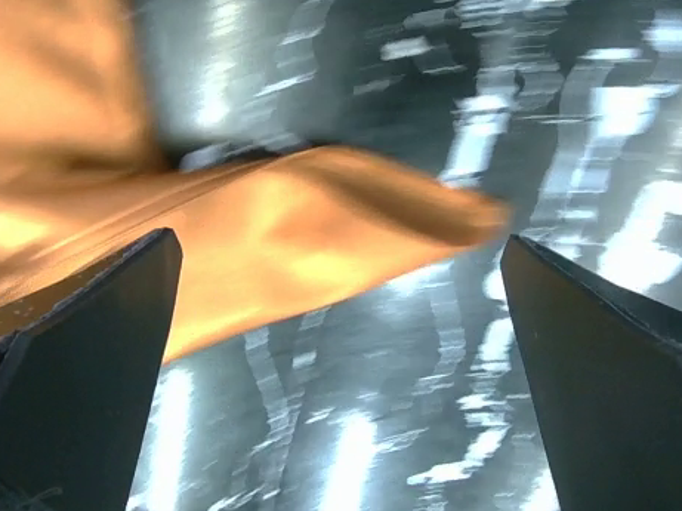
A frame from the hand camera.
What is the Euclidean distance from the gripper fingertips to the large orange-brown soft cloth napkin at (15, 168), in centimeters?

Looks like 16.2 centimeters.

